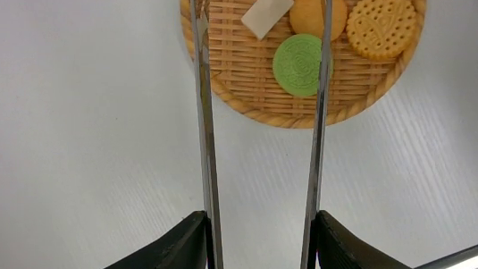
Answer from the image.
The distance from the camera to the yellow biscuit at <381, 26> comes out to 10 inches.
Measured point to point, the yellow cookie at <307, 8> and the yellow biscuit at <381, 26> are 2 inches apart.
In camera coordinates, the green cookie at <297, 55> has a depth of 10 inches.
